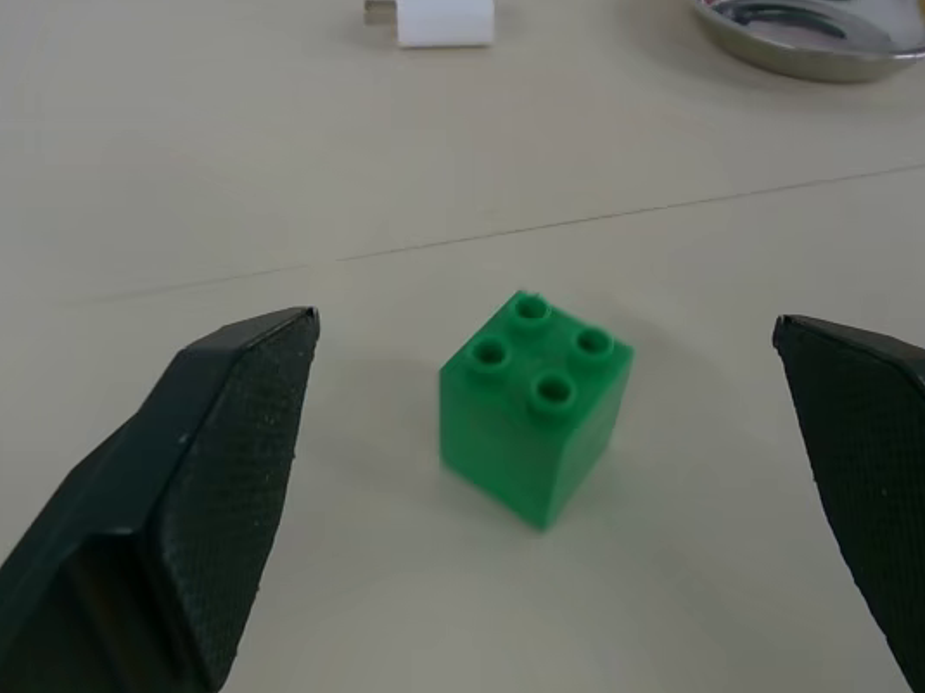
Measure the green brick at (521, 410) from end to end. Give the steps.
Real span ≈ 4.9 cm
Edge pixels: (472, 483), (584, 321)
Span in the image = √((584 − 472)² + (483 − 321)²) = 197 px
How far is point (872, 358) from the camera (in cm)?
7.9
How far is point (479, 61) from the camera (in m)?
0.341
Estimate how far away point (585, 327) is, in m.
0.159
